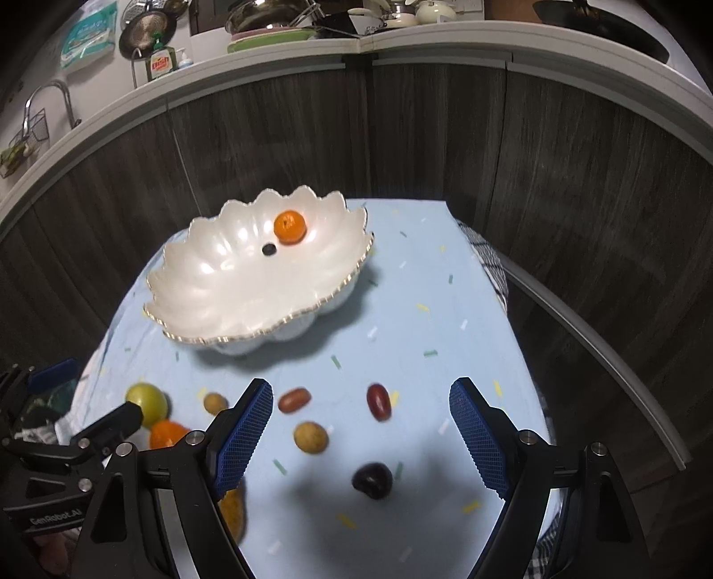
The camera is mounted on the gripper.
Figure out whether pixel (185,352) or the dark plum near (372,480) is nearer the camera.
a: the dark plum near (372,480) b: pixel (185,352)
a
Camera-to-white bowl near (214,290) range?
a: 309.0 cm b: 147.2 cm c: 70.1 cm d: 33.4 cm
d
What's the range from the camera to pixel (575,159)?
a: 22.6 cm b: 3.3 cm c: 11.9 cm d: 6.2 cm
a
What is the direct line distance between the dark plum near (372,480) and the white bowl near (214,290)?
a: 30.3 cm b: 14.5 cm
a
